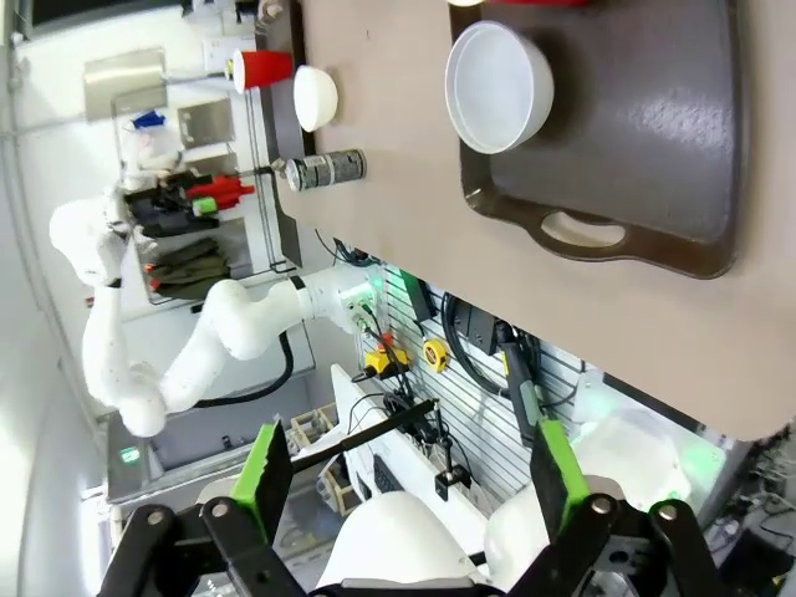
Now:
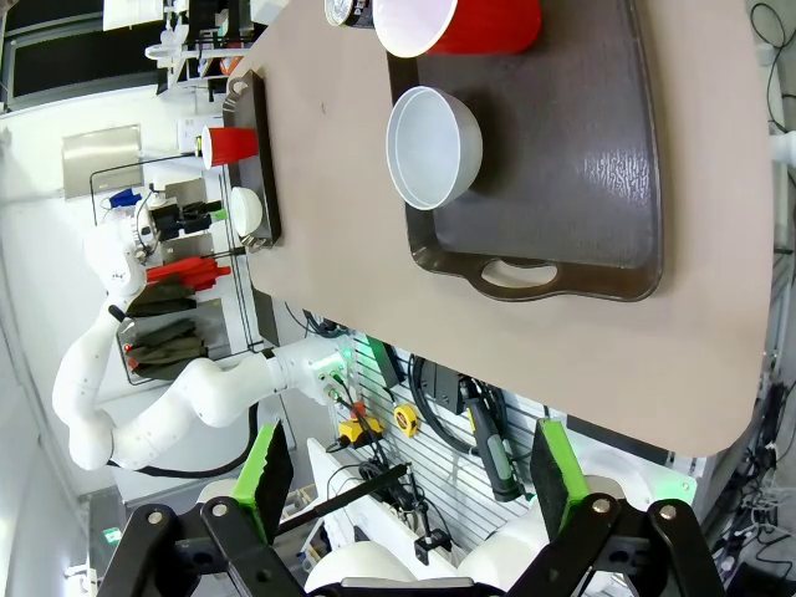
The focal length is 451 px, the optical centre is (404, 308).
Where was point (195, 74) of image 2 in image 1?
out of view
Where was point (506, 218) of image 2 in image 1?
[572, 170]
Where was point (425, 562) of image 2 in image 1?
[445, 498]
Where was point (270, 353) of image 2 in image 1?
[300, 282]
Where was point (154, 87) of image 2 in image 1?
[179, 9]
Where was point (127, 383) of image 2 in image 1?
[148, 303]
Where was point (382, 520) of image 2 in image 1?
[403, 452]
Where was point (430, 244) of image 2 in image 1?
[485, 187]
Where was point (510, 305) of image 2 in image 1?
[569, 262]
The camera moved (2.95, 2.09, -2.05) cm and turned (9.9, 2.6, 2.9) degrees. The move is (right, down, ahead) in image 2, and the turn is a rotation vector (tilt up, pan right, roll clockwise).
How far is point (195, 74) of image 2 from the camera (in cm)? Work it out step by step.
Match in image 1: out of view, so can't triangulate
Depth by eye ≈ 273.3 cm
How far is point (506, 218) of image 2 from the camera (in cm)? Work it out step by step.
Match in image 1: (572, 170)
Lens distortion: too large to triangulate
Depth by eye ≈ 39.9 cm
